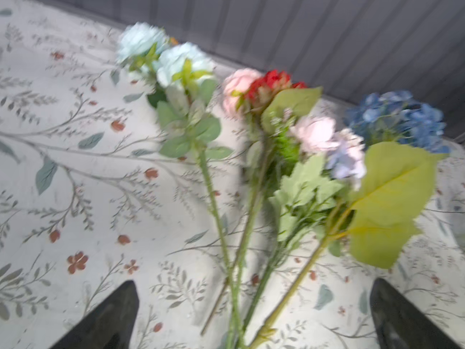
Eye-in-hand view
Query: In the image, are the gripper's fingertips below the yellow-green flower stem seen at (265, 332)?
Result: No.
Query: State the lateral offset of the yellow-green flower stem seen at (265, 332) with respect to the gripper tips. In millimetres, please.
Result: 13 millimetres to the right or so.
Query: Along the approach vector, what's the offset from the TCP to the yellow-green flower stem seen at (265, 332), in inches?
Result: 2.6 inches ahead.
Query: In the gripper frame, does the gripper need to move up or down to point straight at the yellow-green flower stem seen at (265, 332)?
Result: Move the gripper down.
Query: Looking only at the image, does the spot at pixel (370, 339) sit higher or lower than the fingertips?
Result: The spot at pixel (370, 339) is lower in the image.
